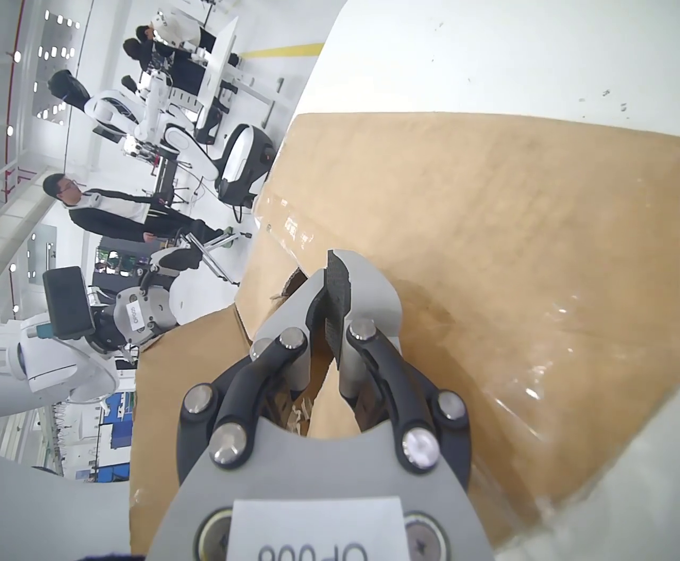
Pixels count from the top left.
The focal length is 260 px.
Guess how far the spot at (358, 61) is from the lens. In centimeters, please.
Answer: 45.5 centimeters.
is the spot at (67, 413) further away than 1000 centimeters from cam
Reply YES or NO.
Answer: NO.
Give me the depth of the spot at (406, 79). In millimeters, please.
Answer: 354 millimeters.
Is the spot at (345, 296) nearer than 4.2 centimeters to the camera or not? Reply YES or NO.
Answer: NO.
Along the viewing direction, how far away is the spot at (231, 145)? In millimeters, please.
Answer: 2108 millimeters.
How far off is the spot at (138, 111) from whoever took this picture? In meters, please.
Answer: 1.605 meters.
